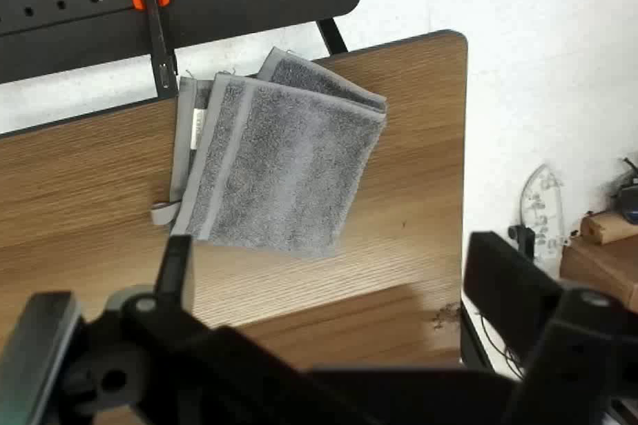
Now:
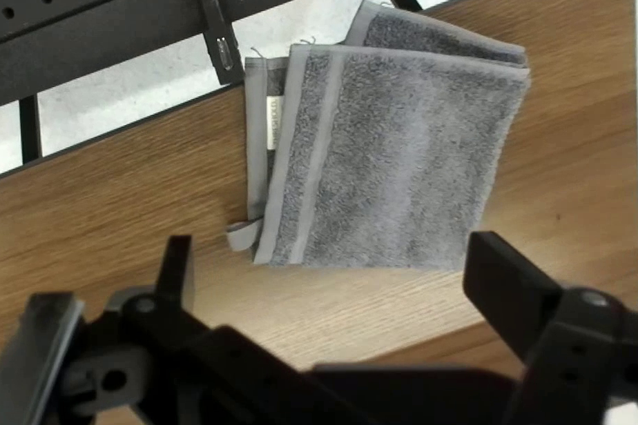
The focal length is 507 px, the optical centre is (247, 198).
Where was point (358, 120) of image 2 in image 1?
[261, 135]
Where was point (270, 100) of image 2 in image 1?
[196, 111]
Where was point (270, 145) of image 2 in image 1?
[192, 146]
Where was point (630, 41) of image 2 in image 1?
[459, 102]
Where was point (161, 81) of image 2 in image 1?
[106, 66]
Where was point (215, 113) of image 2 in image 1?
[152, 116]
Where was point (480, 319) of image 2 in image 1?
[342, 297]
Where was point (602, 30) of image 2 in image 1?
[441, 92]
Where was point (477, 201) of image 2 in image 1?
[343, 205]
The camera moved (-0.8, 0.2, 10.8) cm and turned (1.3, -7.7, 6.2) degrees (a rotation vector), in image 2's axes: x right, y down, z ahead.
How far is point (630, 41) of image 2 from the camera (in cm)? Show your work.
In image 1: (459, 102)
Lens distortion: small
With the camera's turn undone = (459, 102) rotated by (-1.3, 7.7, -6.2) degrees = (531, 80)
Parallax in x = 531 - 630 = -99 px
Pixels from centre = 531 - 247 = 284 px
Depth = (focal length * move right - pixels from centre * move ahead) / parallax = (507 * (-0.8) - 284 * 10.8) / (-99) = (-405.6 - 3067.2) / (-99) = -3472.8 / (-99) = 35.1 cm
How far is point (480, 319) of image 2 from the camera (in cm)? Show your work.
In image 1: (342, 297)
Lens distortion: small
With the camera's turn undone = (342, 297) rotated by (-1.3, 7.7, -6.2) degrees = (427, 298)
Parallax in x = 427 - 480 = -53 px
Pixels from centre = 427 - 247 = 180 px
Depth = (focal length * move right - pixels from centre * move ahead) / parallax = (507 * (-0.8) - 180 * 10.8) / (-53) = (-405.6 - 1944) / (-53) = -2349.6 / (-53) = 44.3 cm
